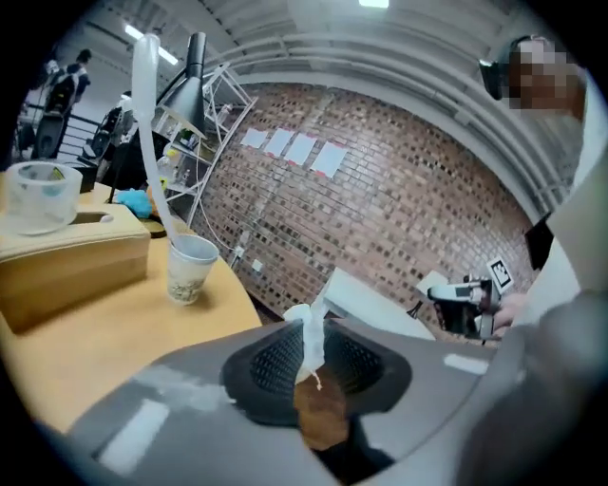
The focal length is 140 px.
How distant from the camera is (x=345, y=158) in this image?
1.084 metres

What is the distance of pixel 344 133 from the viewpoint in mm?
1073

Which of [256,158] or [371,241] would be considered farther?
[256,158]

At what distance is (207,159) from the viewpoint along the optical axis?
4.330 ft

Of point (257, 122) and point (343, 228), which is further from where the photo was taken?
point (257, 122)

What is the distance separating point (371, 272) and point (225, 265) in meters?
1.018

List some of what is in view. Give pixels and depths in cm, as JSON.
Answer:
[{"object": "tissue", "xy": [311, 335], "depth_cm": 10.9}]

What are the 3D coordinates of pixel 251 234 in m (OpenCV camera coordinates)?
(-0.551, -0.125, 1.324)

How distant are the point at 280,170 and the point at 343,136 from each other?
2.139 feet

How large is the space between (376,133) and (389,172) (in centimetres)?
40.2

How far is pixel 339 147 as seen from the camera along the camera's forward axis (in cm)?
109.0

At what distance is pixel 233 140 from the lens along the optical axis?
1380 mm

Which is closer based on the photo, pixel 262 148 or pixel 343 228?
pixel 343 228

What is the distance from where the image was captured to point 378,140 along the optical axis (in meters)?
1.003

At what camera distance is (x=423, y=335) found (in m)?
0.601

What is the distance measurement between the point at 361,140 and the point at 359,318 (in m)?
1.355

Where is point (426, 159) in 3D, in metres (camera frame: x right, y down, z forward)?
(0.997, -0.751, 0.906)

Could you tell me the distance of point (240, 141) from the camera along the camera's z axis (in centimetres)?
135.1
